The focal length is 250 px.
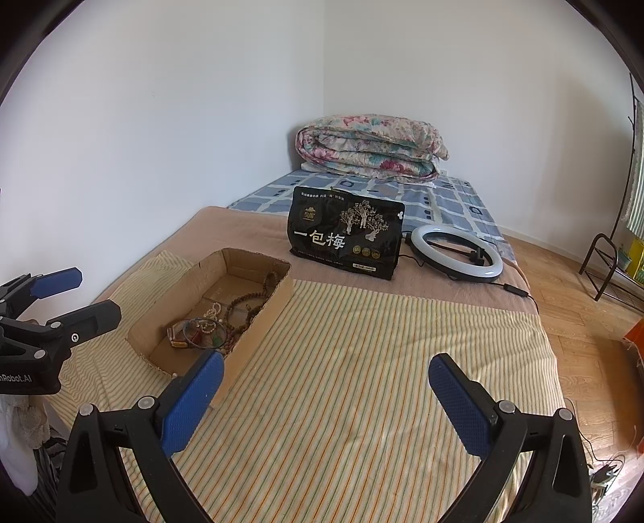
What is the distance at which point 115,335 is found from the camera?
0.34 m

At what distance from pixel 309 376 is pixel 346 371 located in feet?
0.16

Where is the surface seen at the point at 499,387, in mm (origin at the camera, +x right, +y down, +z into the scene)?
(263, 162, 276)

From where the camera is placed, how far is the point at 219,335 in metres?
0.35

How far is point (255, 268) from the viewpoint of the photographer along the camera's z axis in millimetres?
448

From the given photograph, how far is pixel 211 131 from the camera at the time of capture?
0.65 m

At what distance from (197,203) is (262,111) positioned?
0.51 meters

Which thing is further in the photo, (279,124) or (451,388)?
(279,124)

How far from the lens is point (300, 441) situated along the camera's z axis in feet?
0.79

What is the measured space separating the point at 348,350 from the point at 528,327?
36.1cm

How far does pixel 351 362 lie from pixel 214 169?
757mm

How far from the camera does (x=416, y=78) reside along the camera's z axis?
3.527ft

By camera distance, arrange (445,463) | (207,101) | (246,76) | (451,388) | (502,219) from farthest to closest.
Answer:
(502,219)
(246,76)
(207,101)
(445,463)
(451,388)

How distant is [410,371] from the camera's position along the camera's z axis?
1.029ft

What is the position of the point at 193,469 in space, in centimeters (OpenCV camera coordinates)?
(-15.4, 22.3, 19.6)

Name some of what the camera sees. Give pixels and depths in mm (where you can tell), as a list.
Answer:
- open cardboard box [265, 318]: 343 mm
- black snack bag [345, 237]: 485 mm
- ring light [457, 252]

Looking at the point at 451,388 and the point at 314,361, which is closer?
the point at 451,388

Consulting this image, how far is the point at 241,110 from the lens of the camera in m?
0.74
